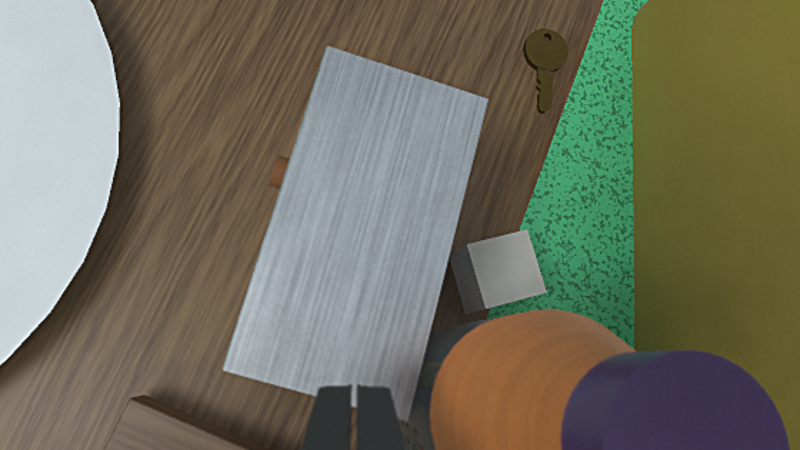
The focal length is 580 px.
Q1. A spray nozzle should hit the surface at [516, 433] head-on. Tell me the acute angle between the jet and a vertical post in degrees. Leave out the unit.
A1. 68

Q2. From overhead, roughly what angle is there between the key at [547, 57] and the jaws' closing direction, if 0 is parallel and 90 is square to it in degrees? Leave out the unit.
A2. 75

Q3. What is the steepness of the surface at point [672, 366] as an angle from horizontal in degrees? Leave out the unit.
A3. 0

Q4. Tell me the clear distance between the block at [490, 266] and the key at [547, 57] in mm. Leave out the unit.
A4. 63

